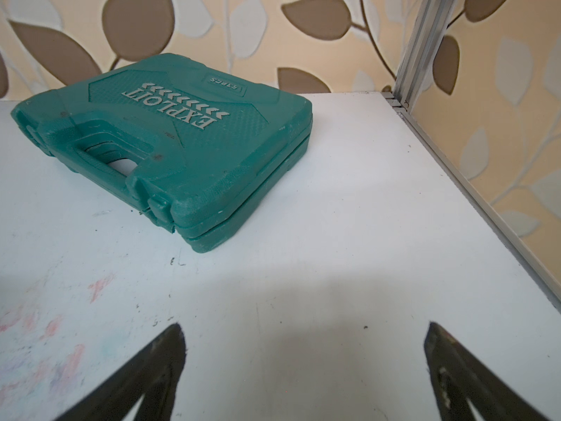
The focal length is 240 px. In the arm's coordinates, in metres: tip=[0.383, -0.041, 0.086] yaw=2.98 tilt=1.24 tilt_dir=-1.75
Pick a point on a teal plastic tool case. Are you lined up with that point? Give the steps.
Teal plastic tool case: pixel (166, 153)
Where the gripper would land, going straight down: (296, 382)
Gap right in the picture: about -0.111 m
Gap up in the picture: about 0.130 m
Picture right, in the arm's axes = (cos(yaw), sin(yaw)) = (cos(2.98), sin(2.98)) = (-0.987, 0.161)
Picture up, in the arm's axes = (-sin(yaw), cos(yaw)) = (-0.161, -0.987)
Move = gap right * picture right + gap up * picture up = -0.111 * (-0.987, 0.161) + 0.130 * (-0.161, -0.987) = (0.089, -0.146) m
New position = tip + move = (0.383, -0.041) + (0.089, -0.146) = (0.472, -0.187) m
Length of the move = sqrt(0.089^2 + (-0.146)^2) = 0.171 m
Lined up (within 0.02 m)? 0.171 >= 0.02, so no
